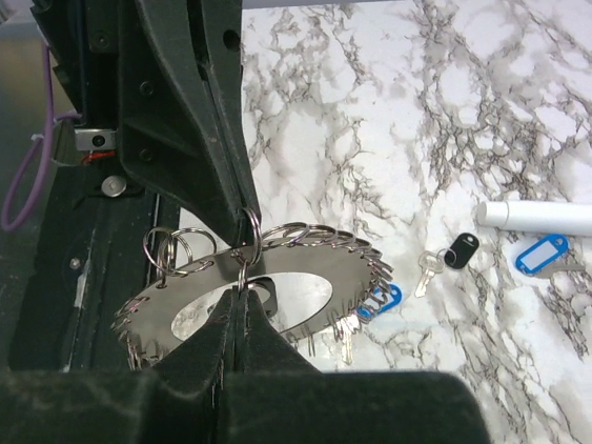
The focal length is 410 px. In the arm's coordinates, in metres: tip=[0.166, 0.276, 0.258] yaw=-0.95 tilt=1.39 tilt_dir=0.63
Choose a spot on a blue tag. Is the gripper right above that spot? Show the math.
Blue tag: pixel (553, 246)
Where the gripper would land: (262, 405)
Error right in the image ≈ 0.281 m
Error up in the image ≈ 0.132 m
Image right, in the arm's axes = (cos(yaw), sin(yaw)) = (cos(-0.95), sin(-0.95)) = (0.582, -0.813)
Image up, in the arm's axes = (-sin(yaw), cos(yaw)) = (0.813, 0.582)
Move = error right × image right + error up × image up = 0.281 × (0.582, -0.813) + 0.132 × (0.813, 0.582) = (0.271, -0.152) m
New position = tip + move = (0.166, 0.276) + (0.271, -0.152) = (0.437, 0.124) m
Distance to move = √(0.271² + (-0.152)²) = 0.311 m
Lined up (within 0.02 m)? 0.311 ≥ 0.02, so no
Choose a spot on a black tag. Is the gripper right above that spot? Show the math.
Black tag: pixel (467, 242)
Where the gripper would land: (262, 405)
Error right in the image ≈ 0.213 m
Error up in the image ≈ 0.152 m
Image right, in the arm's axes = (cos(yaw), sin(yaw)) = (cos(-0.95), sin(-0.95)) = (0.582, -0.813)
Image up, in the arm's axes = (-sin(yaw), cos(yaw)) = (0.813, 0.582)
Move = error right × image right + error up × image up = 0.213 × (0.582, -0.813) + 0.152 × (0.813, 0.582) = (0.248, -0.085) m
New position = tip + move = (0.166, 0.276) + (0.248, -0.085) = (0.414, 0.191) m
Distance to move = √(0.248² + (-0.085)²) = 0.262 m
Lined up (within 0.02 m)? 0.262 ≥ 0.02, so no
